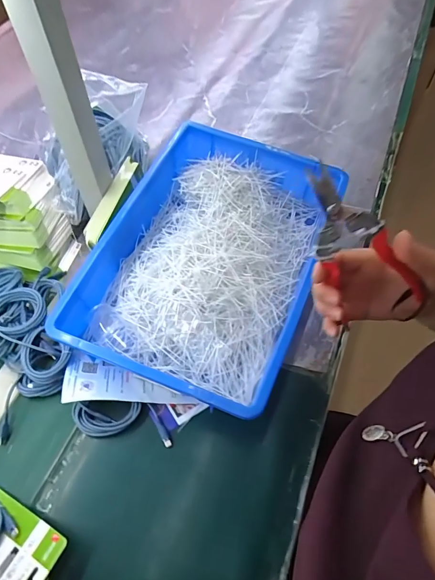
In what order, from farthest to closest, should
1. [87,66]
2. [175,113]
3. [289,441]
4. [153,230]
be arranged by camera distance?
[87,66] → [175,113] → [153,230] → [289,441]

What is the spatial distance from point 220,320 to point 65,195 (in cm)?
33.1

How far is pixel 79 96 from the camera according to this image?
1.480ft

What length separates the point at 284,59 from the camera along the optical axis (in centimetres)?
103.7

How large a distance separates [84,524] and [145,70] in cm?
112.5

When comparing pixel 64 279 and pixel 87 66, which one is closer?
pixel 64 279

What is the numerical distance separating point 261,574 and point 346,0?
1583 millimetres

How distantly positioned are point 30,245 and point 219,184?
0.317m

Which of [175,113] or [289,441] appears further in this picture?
[175,113]

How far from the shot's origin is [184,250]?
0.518 meters

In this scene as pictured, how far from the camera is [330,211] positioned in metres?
0.303

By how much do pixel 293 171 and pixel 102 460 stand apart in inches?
20.67

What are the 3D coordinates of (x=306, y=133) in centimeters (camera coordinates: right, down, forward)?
(18.7, -32.7, 80.8)

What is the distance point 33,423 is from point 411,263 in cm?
47.3

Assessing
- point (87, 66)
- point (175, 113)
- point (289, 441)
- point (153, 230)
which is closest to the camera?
point (289, 441)

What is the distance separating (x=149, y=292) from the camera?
20.20 inches

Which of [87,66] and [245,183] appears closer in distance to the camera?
[245,183]

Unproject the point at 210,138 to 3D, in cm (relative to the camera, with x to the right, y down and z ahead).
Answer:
(-1.4, -24.9, 62.0)

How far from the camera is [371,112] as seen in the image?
2.696ft

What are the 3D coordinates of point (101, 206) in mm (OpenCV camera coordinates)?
(-173, -120, 525)

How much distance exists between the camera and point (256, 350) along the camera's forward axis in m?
0.475

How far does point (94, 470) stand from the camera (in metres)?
0.406

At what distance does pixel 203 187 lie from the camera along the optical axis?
0.586 metres
